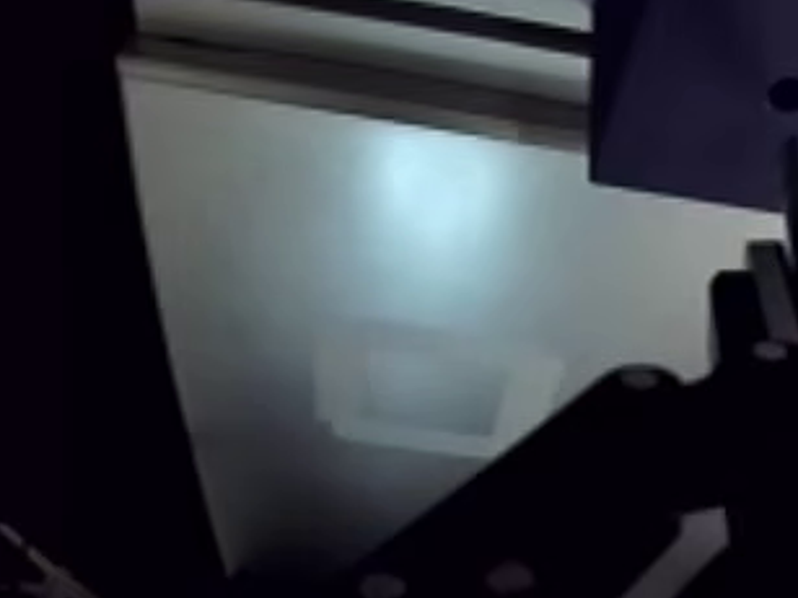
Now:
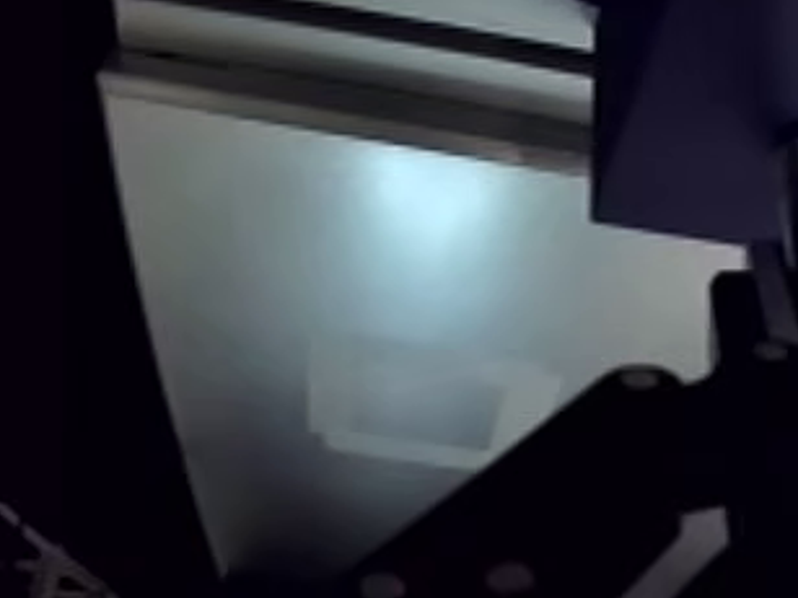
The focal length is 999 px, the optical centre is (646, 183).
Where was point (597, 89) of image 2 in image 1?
[594, 67]
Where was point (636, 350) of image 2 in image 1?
[640, 329]
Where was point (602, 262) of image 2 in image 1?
[605, 241]
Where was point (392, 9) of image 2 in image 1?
out of view
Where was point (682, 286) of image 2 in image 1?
[683, 269]
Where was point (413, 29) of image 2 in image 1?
[419, 13]
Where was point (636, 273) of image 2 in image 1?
[635, 251]
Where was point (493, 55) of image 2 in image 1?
[496, 37]
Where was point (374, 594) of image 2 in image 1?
on the gripper
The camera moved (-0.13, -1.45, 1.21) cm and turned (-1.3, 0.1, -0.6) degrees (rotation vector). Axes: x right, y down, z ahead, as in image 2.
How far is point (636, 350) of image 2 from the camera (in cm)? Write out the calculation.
Match in image 1: (640, 329)
Lens distortion: small
Without the rotation = (640, 329) rotated by (1.3, -0.1, 0.6) degrees = (637, 306)
Disparity in y = 306 - 350 = -44 px
Pixels from centre = 306 - 183 = 123 px
Depth = (focal length * move down - pixels from centre * move ahead) / disparity = (999 * (-1.45) - 123 * 1.21) / (-44) = (-1448.55 - 148.83) / (-44) = -1597.38 / (-44) = 36.3 cm
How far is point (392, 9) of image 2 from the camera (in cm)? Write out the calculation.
Match in image 1: out of view, so can't triangulate
Estimated depth ≈ 26.5 cm
